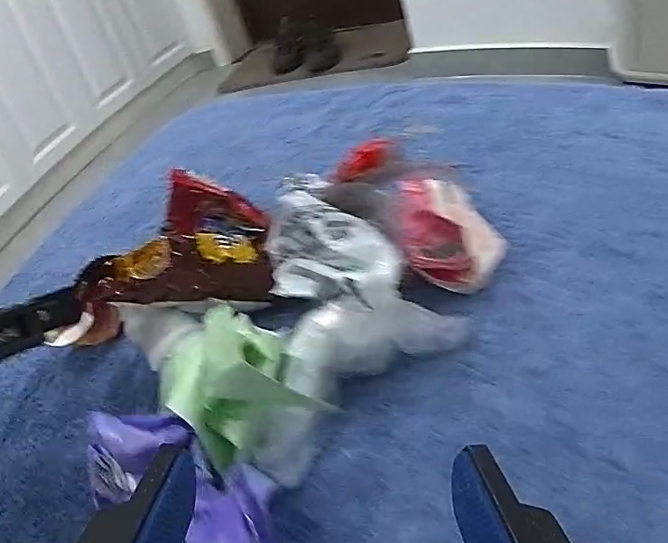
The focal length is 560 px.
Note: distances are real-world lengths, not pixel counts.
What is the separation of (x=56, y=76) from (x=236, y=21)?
0.943 metres

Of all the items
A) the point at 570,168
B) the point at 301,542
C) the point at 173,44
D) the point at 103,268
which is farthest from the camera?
the point at 173,44

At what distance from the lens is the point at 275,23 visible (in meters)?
2.389

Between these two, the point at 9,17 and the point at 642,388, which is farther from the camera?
the point at 9,17

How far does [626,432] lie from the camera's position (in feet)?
0.590

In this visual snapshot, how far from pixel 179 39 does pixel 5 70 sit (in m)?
0.931

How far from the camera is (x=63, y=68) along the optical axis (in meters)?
1.738

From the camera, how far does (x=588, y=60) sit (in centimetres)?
138.5

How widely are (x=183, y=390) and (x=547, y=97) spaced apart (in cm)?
32.7

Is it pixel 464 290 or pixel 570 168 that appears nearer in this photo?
pixel 464 290

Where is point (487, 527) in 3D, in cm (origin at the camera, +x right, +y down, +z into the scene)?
(2.9, 4.7, 9.2)

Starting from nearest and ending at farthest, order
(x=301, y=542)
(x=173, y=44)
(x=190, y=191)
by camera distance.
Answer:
(x=301, y=542) → (x=190, y=191) → (x=173, y=44)

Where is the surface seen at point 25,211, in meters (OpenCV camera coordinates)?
(-1.041, -0.219, 1.672)

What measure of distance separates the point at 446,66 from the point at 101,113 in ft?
4.154

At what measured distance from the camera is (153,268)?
0.248 meters

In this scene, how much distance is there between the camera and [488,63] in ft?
5.050

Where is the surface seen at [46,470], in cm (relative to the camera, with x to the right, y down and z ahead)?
(-14.6, 9.9, 24.2)

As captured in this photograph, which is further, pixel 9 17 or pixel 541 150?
pixel 9 17

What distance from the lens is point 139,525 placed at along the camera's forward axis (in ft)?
0.266

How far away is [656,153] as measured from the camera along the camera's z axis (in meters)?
0.298

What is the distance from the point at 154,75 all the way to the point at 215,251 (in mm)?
2199

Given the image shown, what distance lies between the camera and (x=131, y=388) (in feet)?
0.889

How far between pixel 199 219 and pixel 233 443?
14.5cm
